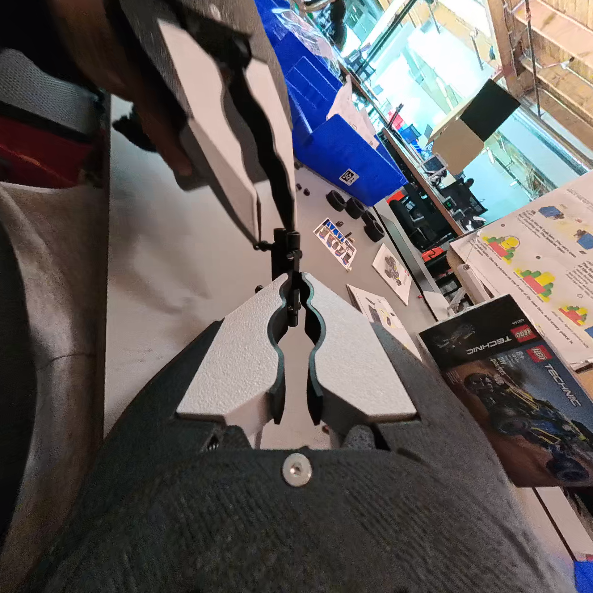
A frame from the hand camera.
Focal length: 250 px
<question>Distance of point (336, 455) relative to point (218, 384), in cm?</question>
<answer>3.7 cm.</answer>
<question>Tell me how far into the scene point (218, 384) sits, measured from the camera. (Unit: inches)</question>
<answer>2.8 in.</answer>
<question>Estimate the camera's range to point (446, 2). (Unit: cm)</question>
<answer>462.8 cm.</answer>
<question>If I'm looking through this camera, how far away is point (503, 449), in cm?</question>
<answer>37.1 cm.</answer>
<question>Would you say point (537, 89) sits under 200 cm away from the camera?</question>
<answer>No.</answer>
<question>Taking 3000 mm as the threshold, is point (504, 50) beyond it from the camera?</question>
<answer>Yes.</answer>
